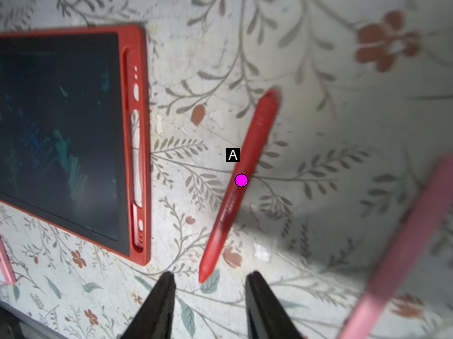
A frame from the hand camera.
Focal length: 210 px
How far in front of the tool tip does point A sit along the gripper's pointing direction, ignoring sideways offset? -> 3 centimeters
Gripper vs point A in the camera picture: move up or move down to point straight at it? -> Up
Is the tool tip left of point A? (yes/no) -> Yes
